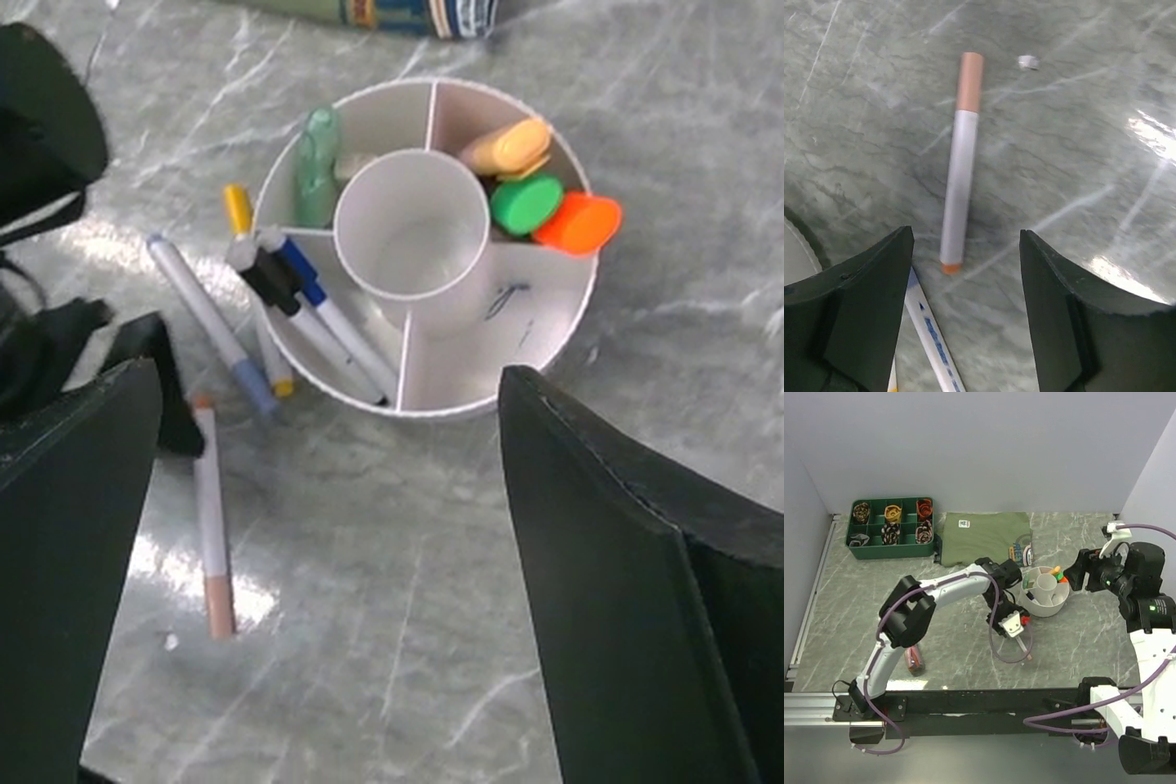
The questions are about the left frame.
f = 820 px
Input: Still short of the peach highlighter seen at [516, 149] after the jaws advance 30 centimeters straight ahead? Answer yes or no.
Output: No
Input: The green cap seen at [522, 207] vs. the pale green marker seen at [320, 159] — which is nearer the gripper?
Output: The green cap
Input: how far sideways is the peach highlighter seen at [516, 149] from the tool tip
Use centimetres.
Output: 6.4 centimeters to the right
